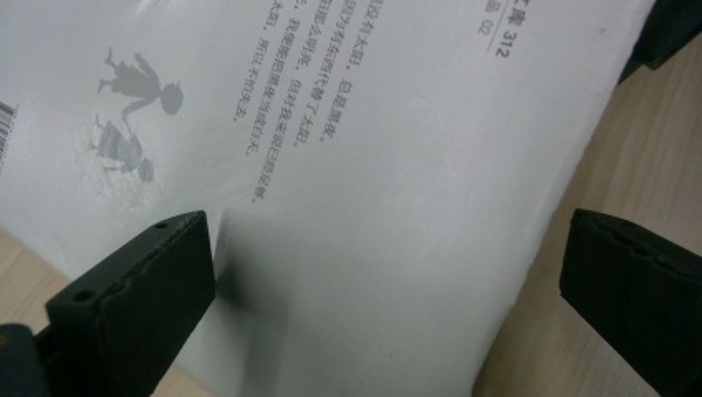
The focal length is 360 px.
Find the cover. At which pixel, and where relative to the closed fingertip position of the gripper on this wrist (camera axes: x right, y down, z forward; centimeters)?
(365, 174), offset (-0.7, -1.3, -3.8)

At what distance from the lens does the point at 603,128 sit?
0.139 m

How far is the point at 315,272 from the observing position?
7.9 centimetres

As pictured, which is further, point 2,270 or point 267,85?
point 2,270

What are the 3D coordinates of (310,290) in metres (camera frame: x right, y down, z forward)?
(-0.009, 0.020, 0.079)

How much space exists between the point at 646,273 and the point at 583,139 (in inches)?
1.03

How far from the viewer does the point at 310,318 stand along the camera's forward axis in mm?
79

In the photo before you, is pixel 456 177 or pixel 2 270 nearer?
pixel 456 177

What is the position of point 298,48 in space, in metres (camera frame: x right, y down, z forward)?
(-0.012, -0.034, 0.082)

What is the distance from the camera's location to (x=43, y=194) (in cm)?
11.2

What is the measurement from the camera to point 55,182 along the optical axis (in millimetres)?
110

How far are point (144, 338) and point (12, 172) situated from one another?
0.103 metres

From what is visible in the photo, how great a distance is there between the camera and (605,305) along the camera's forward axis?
0.072 metres

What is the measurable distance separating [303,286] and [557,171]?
2.20 inches

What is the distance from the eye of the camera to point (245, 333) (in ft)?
0.283

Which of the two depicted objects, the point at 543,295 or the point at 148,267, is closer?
the point at 148,267

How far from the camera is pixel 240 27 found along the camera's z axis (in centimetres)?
8.9

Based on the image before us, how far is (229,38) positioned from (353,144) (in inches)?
1.73
